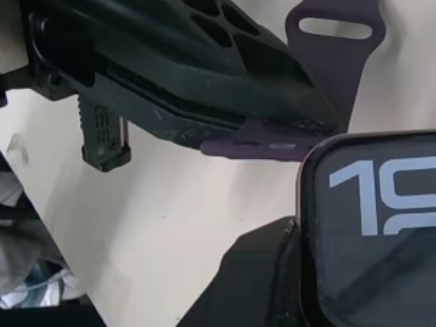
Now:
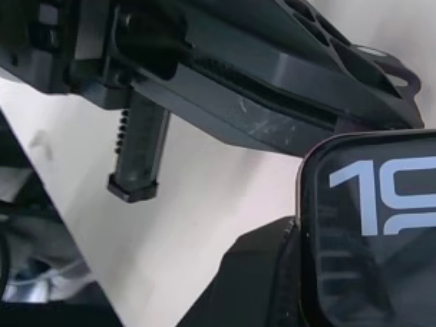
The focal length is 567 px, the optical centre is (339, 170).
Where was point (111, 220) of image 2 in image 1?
[86, 218]
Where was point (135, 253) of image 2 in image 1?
[110, 249]
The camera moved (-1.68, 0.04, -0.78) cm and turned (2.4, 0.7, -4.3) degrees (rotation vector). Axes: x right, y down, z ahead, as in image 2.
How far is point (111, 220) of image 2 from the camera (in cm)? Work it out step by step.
In image 1: (86, 218)
Lens distortion: small
Corrected for the turn = (86, 218) rotated by (-2.4, -0.7, 4.3) degrees = (73, 223)
Shift in x = 73 − 111 = -38 px
Pixels from centre = 73 − 339 = -266 px
Depth = (focal length × move right − pixels from centre × move ahead) ÷ shift = (567 × (-1.68) − (-266) × (-0.78)) ÷ (-38) = (-952.56 − 207.48) ÷ (-38) = -1160.04 ÷ (-38) = 30.5 cm
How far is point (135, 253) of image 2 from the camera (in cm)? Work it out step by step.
In image 1: (110, 249)
Lens distortion: small
Corrected for the turn = (110, 249) rotated by (-2.4, -0.7, 4.3) degrees = (94, 256)
Shift in x = 94 − 135 = -41 px
Pixels from centre = 94 − 339 = -245 px
Depth = (focal length × move right − pixels from centre × move ahead) ÷ shift = (567 × (-1.68) − (-245) × (-0.78)) ÷ (-41) = (-952.56 − 191.1) ÷ (-41) = -1143.66 ÷ (-41) = 27.9 cm
